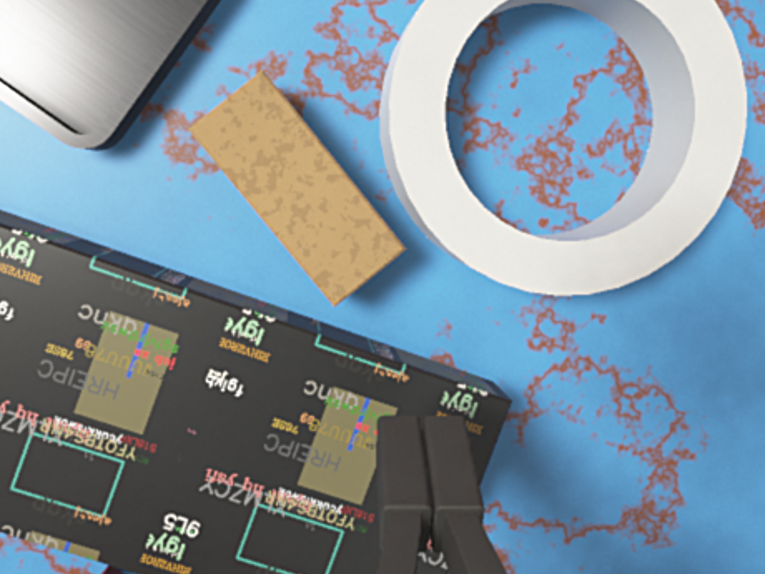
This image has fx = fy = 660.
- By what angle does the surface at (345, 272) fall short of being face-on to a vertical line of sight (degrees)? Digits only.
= 0
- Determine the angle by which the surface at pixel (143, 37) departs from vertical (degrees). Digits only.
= 90
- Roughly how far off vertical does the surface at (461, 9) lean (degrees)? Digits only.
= 90
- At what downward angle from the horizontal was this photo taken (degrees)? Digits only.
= 78
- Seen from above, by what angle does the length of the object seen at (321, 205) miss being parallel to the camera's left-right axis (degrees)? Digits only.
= 51
